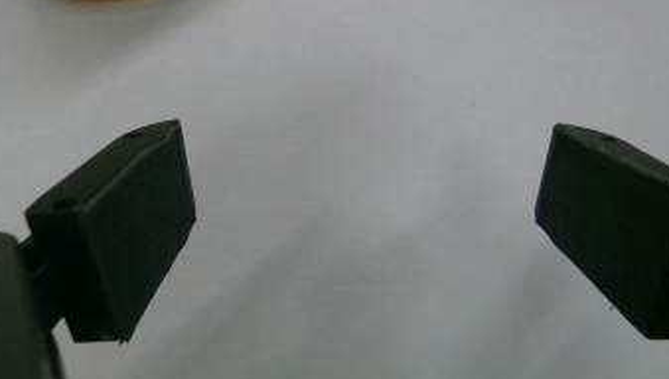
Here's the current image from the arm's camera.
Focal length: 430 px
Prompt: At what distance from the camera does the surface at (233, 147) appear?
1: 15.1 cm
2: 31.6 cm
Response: 1

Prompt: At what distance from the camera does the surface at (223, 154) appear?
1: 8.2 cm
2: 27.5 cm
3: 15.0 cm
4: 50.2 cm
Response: 3

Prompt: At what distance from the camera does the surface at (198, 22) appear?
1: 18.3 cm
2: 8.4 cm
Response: 1

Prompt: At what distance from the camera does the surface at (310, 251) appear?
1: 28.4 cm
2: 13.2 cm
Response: 2

